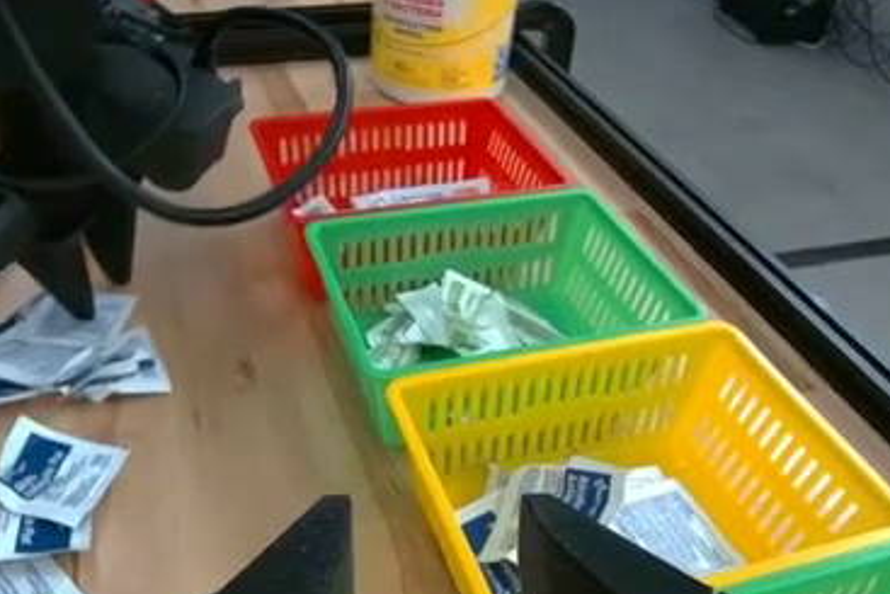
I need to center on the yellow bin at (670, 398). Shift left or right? right
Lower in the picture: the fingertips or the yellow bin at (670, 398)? the fingertips
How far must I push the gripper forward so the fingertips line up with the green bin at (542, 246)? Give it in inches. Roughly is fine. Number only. 13
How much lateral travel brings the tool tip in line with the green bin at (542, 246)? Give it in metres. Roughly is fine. 0.07 to the right
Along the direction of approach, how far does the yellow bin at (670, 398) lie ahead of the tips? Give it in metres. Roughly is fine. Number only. 0.23
